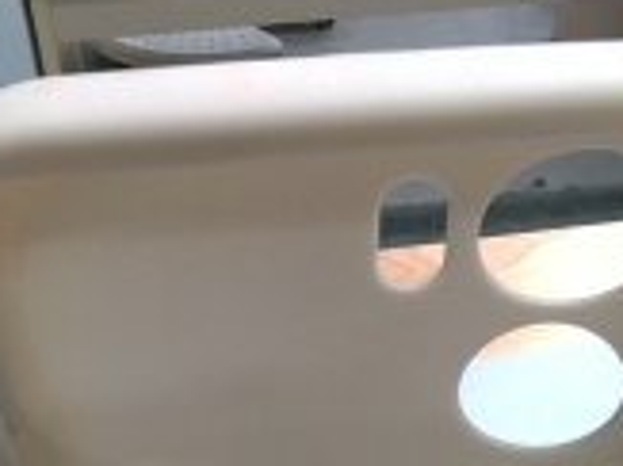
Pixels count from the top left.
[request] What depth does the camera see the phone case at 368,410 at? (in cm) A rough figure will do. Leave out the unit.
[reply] 8
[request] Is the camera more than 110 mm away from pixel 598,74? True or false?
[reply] False.
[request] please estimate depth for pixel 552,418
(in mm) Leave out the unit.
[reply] 290
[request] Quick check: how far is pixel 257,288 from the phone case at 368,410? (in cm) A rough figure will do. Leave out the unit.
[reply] 2
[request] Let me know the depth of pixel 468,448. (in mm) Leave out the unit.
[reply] 84
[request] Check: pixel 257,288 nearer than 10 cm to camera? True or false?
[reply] True.
